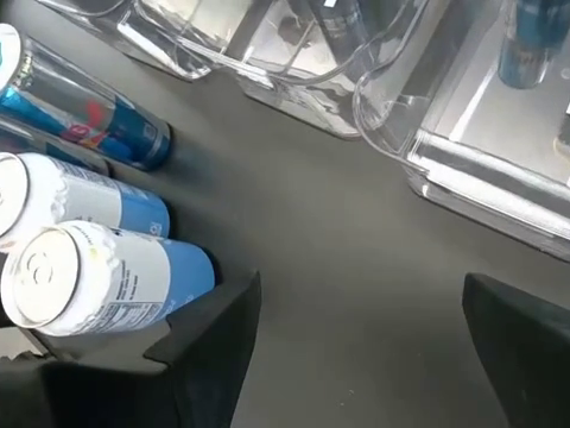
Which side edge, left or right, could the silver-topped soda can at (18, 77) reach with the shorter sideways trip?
left

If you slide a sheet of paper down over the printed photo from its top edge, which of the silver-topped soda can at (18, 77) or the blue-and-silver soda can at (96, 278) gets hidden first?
the silver-topped soda can

